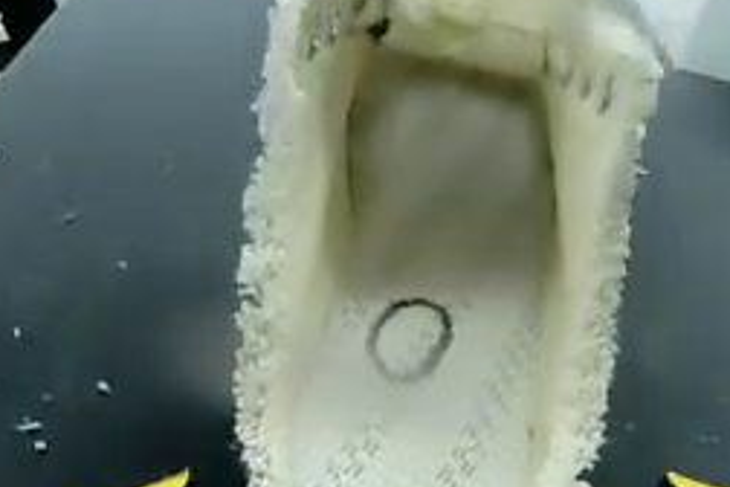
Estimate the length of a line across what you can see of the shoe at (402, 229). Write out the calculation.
Physical span ≈ 8.0 cm
Endpoints: (242, 207), (626, 261)
Span in pixels = √((626 - 242)² + (261 - 207)²) = 388 px
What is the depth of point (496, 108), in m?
0.219
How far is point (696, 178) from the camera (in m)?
0.274
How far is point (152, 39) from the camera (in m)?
0.284
